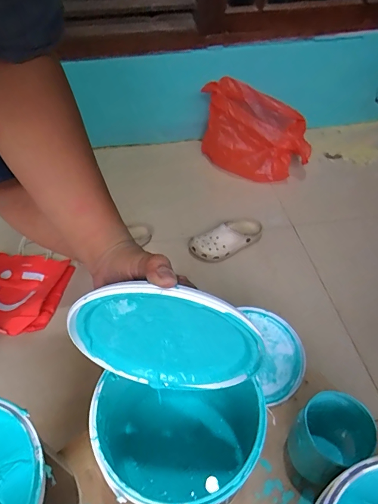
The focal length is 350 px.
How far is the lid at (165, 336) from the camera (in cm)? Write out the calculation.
Edges: (67, 326), (265, 347)
True size: about 18.3 cm
Size in the image = sqrt((265 - 67)^2 + (347 - 326)^2) = 199 px
Distance = focal length * true size / size in the image = 350 * 18.3 / 199 = 32.2 cm
